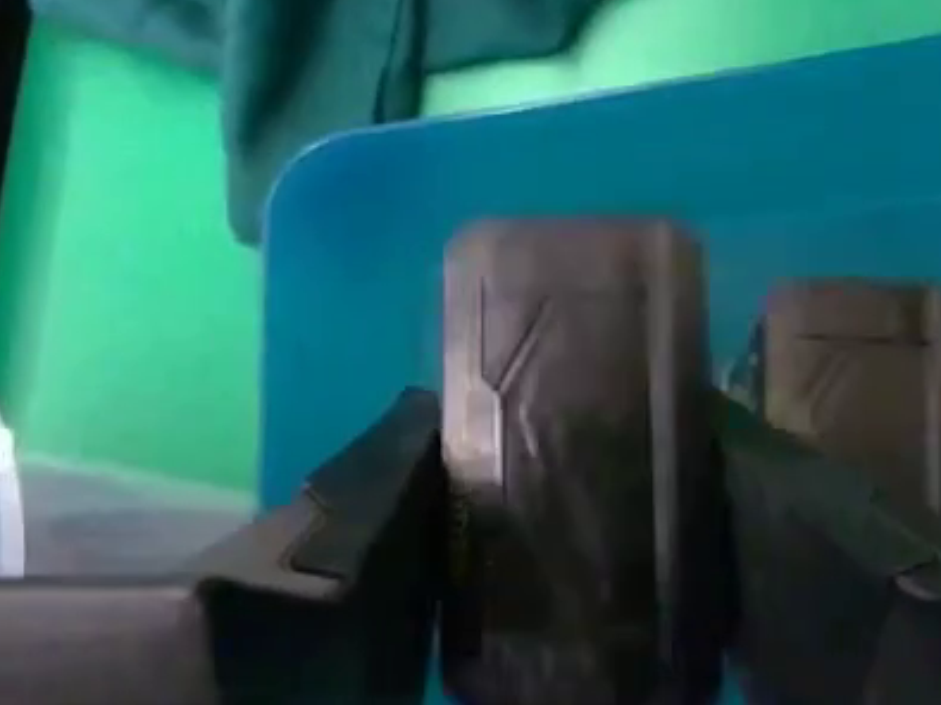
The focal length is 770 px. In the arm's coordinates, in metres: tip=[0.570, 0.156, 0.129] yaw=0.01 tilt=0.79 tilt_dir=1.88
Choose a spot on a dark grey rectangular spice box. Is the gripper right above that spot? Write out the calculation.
Dark grey rectangular spice box: at (575, 429)
Spot straight below the gripper: (559, 427)
Error right in the image ≈ 0.006 m
Error up in the image ≈ -0.005 m
Image right, in the arm's axes = (cos(yaw), sin(yaw)) = (cos(0.01), sin(0.01)) = (1.000, 0.010)
Image up, in the arm's axes = (-sin(yaw), cos(yaw)) = (-0.010, 1.000)
Move = error right × image right + error up × image up = 0.006 × (1.000, 0.010) + (-0.005) × (-0.010, 1.000) = (0.006, -0.005) m
Target = tip + move = (0.570, 0.156) + (0.006, -0.005) = (0.576, 0.151) m
Distance to move = √(0.006² + (-0.005)²) = 0.008 m
Lined up (within 0.02 m)? 0.008 < 0.02, so yes
